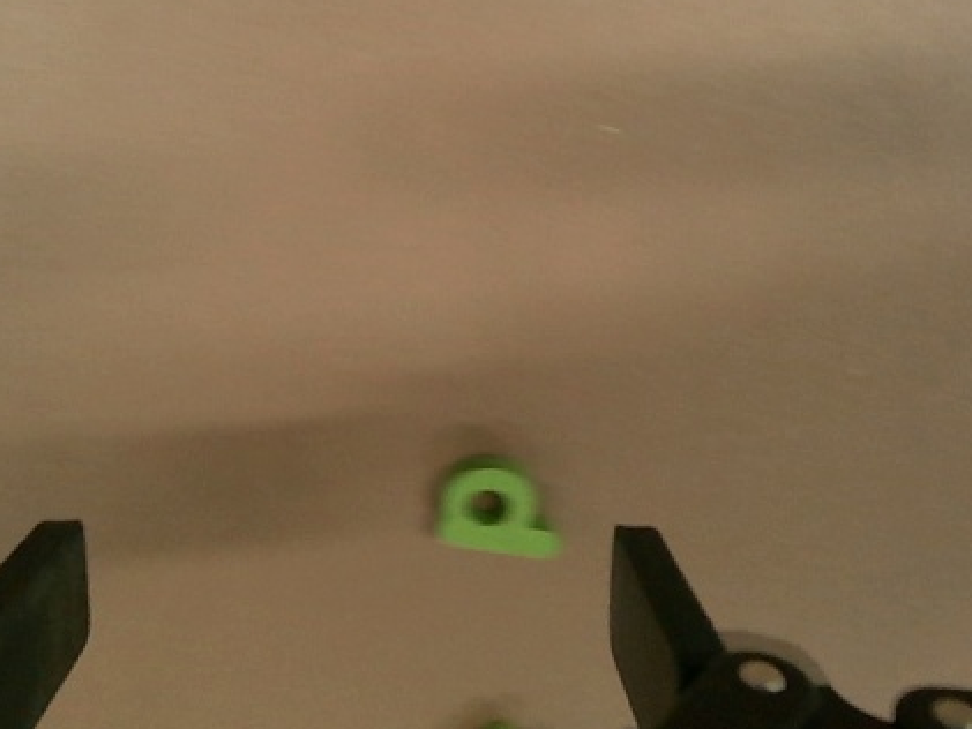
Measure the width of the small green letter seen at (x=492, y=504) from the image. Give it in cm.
2.7 centimeters
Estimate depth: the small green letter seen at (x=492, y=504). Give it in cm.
24.5 centimeters
